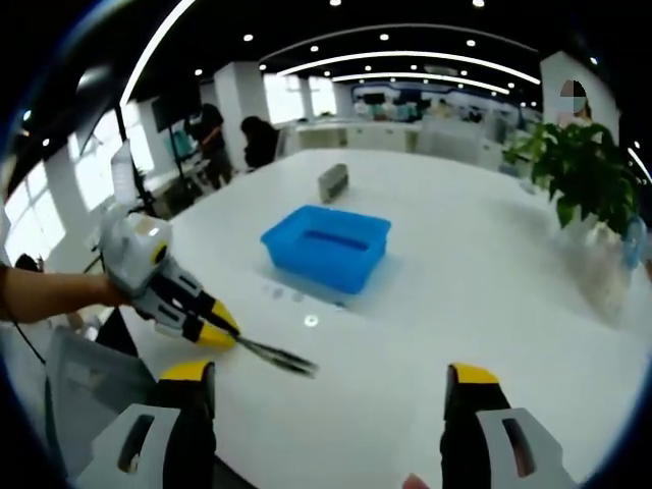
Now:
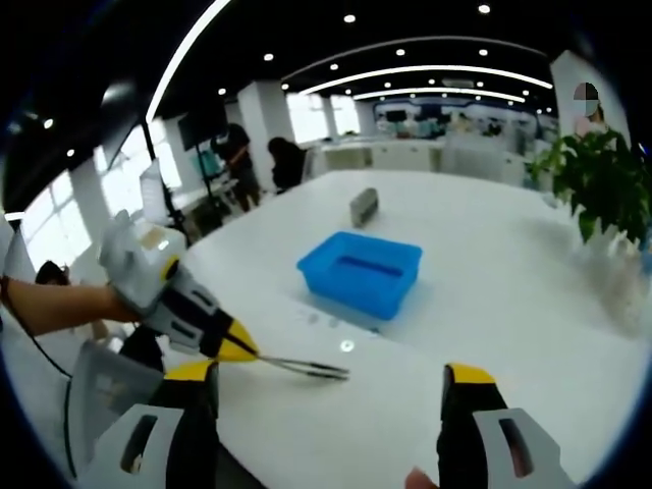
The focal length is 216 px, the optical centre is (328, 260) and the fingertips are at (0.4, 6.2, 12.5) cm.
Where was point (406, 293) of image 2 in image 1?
[374, 268]
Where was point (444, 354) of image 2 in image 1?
[417, 331]
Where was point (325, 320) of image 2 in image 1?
[289, 294]
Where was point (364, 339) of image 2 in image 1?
[329, 314]
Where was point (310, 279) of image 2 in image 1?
[274, 253]
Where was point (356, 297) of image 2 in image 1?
[320, 271]
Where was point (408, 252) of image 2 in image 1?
[375, 225]
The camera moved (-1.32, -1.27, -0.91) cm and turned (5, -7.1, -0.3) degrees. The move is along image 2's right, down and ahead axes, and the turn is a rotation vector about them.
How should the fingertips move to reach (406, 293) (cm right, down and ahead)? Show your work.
Match in image 1: (374, 268)
Lens distortion: small
With the camera's turn undone = (374, 268) rotated by (-5, 7.1, 0.3) degrees = (403, 288)
Disparity in y = 288 - 293 = -5 px, too small to triangulate
Estimated depth: about 31.5 cm
Right of the camera: about 12.1 cm
Down from the camera: about 5.2 cm
Offset = (right, down, depth) - fingertips = (12.1, 5.2, 31.5) - (0.4, 6.2, 12.5) = (11.7, -1.0, 19.0) cm
Between the fingers? no
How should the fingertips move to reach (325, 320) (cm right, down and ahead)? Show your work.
Match in image 1: (289, 294)
Lens distortion: small
With the camera's turn undone = (289, 294) rotated by (-5, 7.1, 0.3) degrees = (316, 313)
Disparity in x = 316 - 325 = -9 px, too small to triangulate
Estimated depth: about 30.8 cm
Right of the camera: about -0.4 cm
Down from the camera: about 8.8 cm
Offset = (right, down, depth) - fingertips = (-0.4, 8.8, 30.8) - (0.4, 6.2, 12.5) = (-0.8, 2.6, 18.3) cm
Between the fingers? no
